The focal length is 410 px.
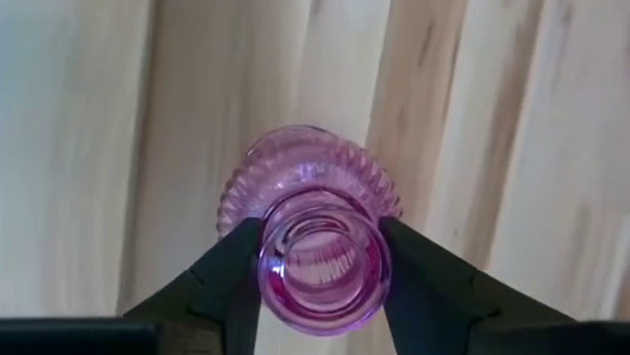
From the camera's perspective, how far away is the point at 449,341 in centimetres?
7.0

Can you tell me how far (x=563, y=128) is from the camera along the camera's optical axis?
25.4 centimetres

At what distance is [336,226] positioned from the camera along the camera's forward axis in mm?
100

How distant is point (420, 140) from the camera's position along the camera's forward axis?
24.6 cm

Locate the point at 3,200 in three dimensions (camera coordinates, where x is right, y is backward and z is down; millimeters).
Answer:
(-148, -183, 11)

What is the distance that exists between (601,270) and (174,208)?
269 millimetres

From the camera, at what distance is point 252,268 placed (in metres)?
0.08

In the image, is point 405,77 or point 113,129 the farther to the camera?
point 405,77

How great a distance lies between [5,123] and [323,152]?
6.22 inches

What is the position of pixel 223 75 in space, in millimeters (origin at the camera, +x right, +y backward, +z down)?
(-52, -228, -58)

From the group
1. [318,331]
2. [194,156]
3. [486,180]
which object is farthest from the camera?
[486,180]

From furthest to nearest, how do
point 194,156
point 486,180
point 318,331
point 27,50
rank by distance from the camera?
1. point 486,180
2. point 194,156
3. point 27,50
4. point 318,331

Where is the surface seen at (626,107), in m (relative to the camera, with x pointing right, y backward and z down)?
(0.187, -0.257, -0.043)

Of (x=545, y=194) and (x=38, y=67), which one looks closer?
(x=38, y=67)

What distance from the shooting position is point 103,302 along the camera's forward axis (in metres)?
0.20

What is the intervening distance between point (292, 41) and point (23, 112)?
0.14 m

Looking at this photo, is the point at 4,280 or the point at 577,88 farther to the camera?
the point at 577,88

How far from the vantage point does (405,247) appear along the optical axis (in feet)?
0.29

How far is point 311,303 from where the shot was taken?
3.93 inches

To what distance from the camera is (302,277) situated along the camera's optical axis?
9.9 centimetres

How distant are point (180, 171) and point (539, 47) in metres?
0.22

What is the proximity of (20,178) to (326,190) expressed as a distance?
0.524 ft

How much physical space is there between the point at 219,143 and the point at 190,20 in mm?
70
